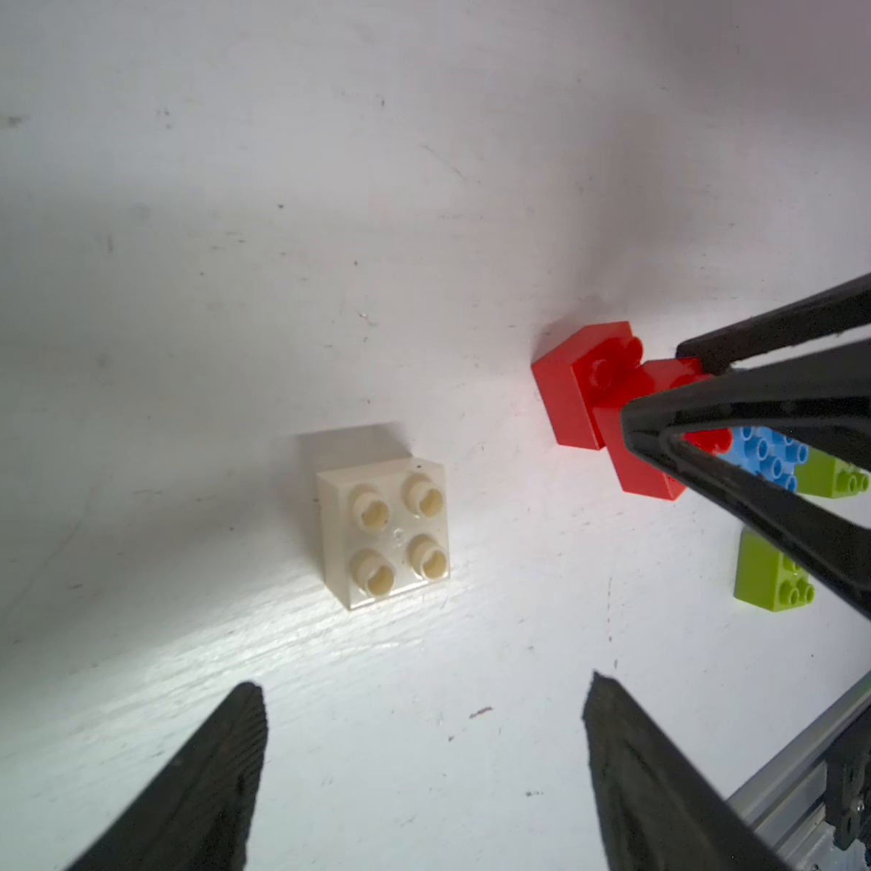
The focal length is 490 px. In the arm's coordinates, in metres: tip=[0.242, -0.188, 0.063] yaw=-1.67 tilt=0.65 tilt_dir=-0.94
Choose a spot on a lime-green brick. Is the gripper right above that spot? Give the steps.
Lime-green brick: at (774, 585)
Spot straight below the gripper: (340, 605)
Offset right in the picture ≈ 0.213 m
Offset up in the picture ≈ -0.029 m, ignoring height (the point only appears above the landing spot because of the viewpoint)
Picture right, in the arm's axes = (cos(yaw), sin(yaw)) = (cos(-1.67), sin(-1.67)) = (-0.099, -0.995)
Picture up, in the arm's axes = (-sin(yaw), cos(yaw)) = (0.995, -0.099)
Move = offset right * picture right + offset up * picture up = 0.213 * (-0.099, -0.995) + (-0.029) * (0.995, -0.099) = (-0.050, -0.209) m
Target = tip + move = (0.242, -0.188) + (-0.050, -0.209) = (0.192, -0.397) m
Distance to move = sqrt((-0.050)^2 + (-0.209)^2) = 0.215 m
Lined up (within 0.02 m)? 0.215 >= 0.02, so no
